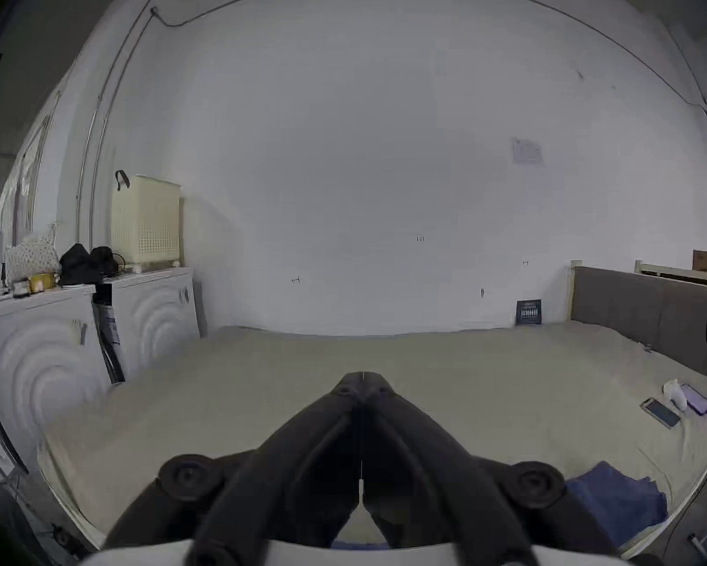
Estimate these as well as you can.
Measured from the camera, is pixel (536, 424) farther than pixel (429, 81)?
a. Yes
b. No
b.
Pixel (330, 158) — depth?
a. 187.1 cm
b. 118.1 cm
b.
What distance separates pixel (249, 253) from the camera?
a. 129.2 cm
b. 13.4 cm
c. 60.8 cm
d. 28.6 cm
a.
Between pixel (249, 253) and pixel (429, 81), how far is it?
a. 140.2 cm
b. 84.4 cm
a.
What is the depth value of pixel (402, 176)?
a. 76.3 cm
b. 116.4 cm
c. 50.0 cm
b.
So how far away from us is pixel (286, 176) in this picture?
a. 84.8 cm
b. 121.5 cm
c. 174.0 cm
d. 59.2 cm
b.
